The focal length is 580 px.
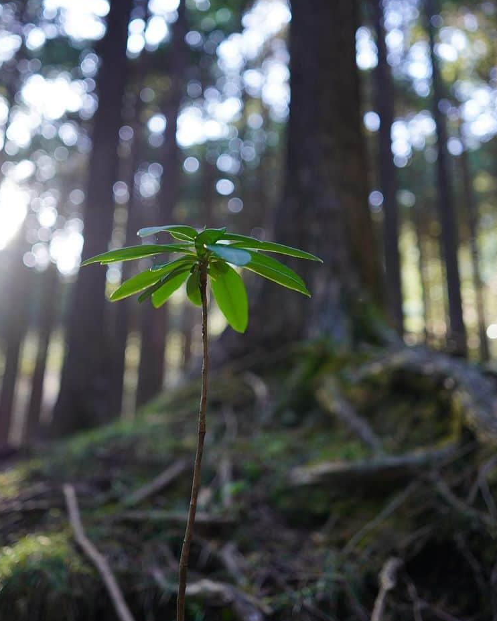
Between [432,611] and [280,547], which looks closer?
[432,611]

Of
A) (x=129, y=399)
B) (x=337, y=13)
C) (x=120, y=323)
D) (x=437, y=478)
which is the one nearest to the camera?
(x=437, y=478)

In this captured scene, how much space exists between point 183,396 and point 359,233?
2.13 m

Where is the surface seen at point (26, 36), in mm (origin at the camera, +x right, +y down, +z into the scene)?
(-5736, -7024, 15389)

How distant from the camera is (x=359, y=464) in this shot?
3.01m

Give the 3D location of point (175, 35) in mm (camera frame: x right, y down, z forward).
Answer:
(-1619, -6033, 13301)

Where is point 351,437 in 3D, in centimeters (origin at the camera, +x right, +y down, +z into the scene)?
(64, 79, 357)

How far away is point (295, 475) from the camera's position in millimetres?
3244

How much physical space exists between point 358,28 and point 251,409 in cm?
425

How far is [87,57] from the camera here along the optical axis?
14796 mm

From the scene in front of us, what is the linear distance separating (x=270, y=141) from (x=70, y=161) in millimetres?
7156

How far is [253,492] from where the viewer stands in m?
3.24

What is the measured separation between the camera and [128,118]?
53.3ft

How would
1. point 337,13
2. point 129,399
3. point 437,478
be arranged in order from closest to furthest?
1. point 437,478
2. point 337,13
3. point 129,399

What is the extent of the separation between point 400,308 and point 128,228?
264 inches

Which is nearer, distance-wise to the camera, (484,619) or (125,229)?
(484,619)

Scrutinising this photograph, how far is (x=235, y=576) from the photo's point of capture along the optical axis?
2.48 m

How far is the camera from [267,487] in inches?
129

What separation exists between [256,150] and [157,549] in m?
19.4

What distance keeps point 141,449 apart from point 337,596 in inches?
78.8

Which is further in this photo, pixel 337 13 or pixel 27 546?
pixel 337 13

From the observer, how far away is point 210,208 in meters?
19.8

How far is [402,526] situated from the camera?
2.70 m
